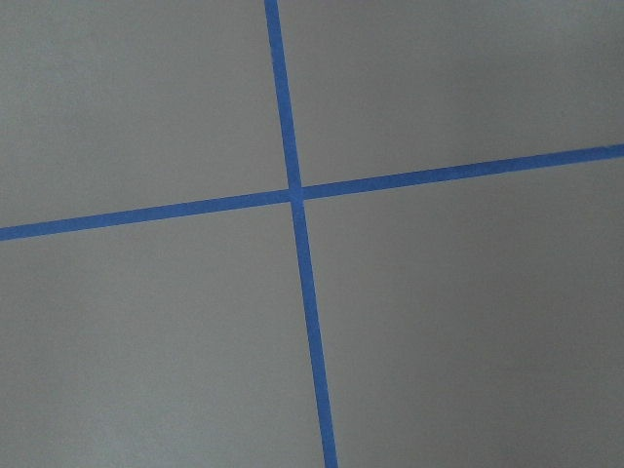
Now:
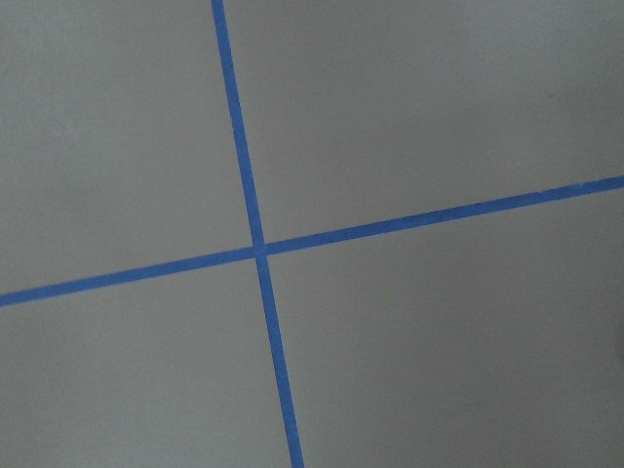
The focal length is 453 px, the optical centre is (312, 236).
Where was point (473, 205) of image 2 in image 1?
[532, 156]
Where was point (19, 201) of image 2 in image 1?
[35, 128]
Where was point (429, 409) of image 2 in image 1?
[468, 373]
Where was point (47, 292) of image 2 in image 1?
[64, 228]
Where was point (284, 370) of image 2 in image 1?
[315, 323]
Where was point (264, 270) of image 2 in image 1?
[300, 215]
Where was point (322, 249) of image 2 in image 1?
[363, 196]
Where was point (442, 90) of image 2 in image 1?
[507, 26]
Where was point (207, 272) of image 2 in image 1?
[237, 215]
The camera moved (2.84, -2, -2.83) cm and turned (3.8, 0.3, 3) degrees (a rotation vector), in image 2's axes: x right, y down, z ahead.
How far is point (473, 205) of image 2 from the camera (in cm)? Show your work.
Match in image 1: (532, 156)
Lens distortion: small
Corrected for the turn = (532, 156) rotated by (-3.8, -0.3, -3) degrees = (523, 176)
Parallax in x = 523 − 473 = 50 px
Pixels from centre = 523 − 312 = 211 px
Depth = (focal length × move right − pixels from centre × move ahead) ÷ parallax = (453 × 2.84 − 211 × (-2.83)) ÷ 50 = (1286.52 − (-597.13)) ÷ 50 = 1883.65 ÷ 50 = 37.7 cm
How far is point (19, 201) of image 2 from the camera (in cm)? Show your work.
Match in image 1: (35, 128)
Lens distortion: small
Corrected for the turn = (35, 128) rotated by (-3.8, -0.3, -3) degrees = (31, 173)
Parallax in y = 173 − 201 = -28 px
Pixels from centre = 173 − 236 = -63 px
Depth = (focal length × move down − pixels from centre × move ahead) ÷ parallax = (453 × (-2) − (-63) × (-2.83)) ÷ (-28) = (-906 − 178.29) ÷ (-28) = -1084.29 ÷ (-28) = 38.7 cm
